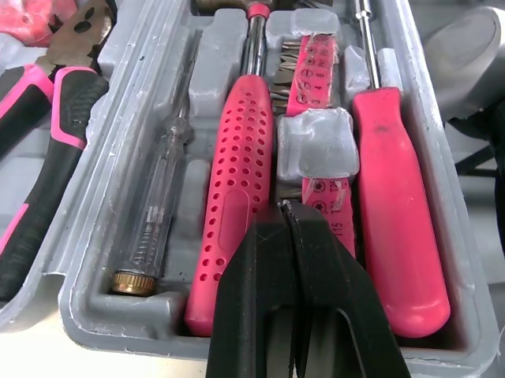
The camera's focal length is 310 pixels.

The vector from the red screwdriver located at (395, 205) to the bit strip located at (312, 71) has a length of 6.6 cm.
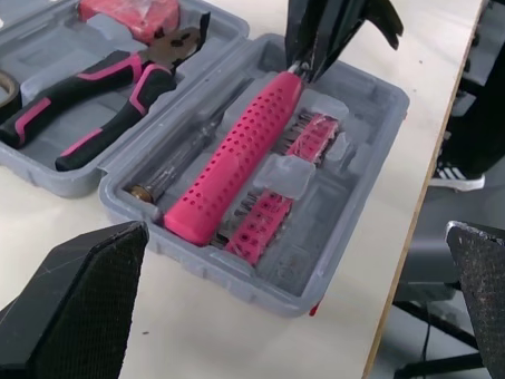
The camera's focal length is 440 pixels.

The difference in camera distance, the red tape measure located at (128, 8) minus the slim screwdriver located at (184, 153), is 6.8 cm.
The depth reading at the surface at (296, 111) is 28.7 cm.
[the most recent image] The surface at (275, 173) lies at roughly 24.5 cm from the camera.
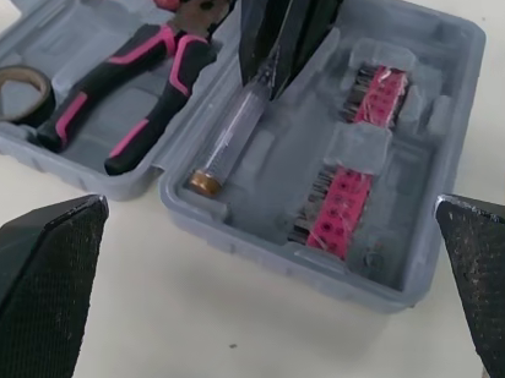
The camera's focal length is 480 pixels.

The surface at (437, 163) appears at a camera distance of 23.9 cm.
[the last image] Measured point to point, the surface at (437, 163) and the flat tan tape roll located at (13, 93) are 22.0 cm apart.
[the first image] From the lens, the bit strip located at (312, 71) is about 12.7 cm away.
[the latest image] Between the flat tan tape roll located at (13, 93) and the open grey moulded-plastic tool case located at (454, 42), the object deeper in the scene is the open grey moulded-plastic tool case.
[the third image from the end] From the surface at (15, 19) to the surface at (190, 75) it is 9.7 cm.
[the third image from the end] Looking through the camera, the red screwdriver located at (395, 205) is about 9.4 cm away.
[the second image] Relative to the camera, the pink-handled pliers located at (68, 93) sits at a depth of 25.8 cm.
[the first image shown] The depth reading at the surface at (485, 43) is 23.7 cm.
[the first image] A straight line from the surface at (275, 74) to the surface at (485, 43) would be 20.7 cm long.
